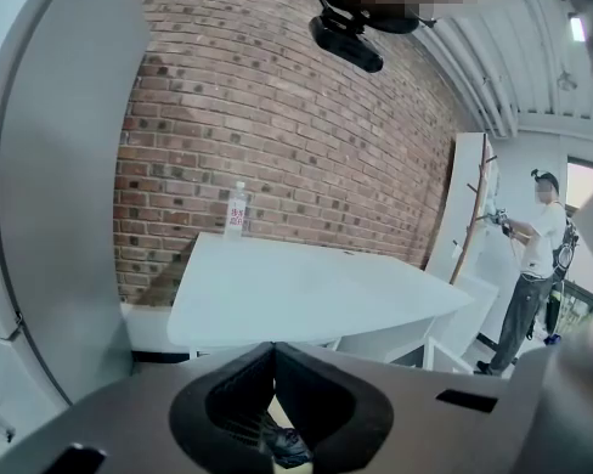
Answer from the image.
Please tell me the depth of the spot at pixel [244, 231] as seen from the camera.
A: 76.9 centimetres B: 39.2 centimetres
A
How far does the camera sit from the spot at pixel [212, 169]?
A: 64.9 centimetres B: 32.2 centimetres
A
In the actual world, the spot at pixel [212, 169] is how far from the spot at pixel [322, 225]?
A: 57.4 centimetres B: 26.7 centimetres
A
What's farther from the viewpoint: the spot at pixel [322, 225] or the spot at pixel [431, 185]?
A: the spot at pixel [322, 225] B: the spot at pixel [431, 185]
B
how much farther is the spot at pixel [287, 243] compared to the spot at pixel [378, 294]
A: 16.3 centimetres B: 34.9 centimetres
B
I'm checking: the spot at pixel [425, 199] further than 60 centimetres from the camera?
A: No B: Yes
B
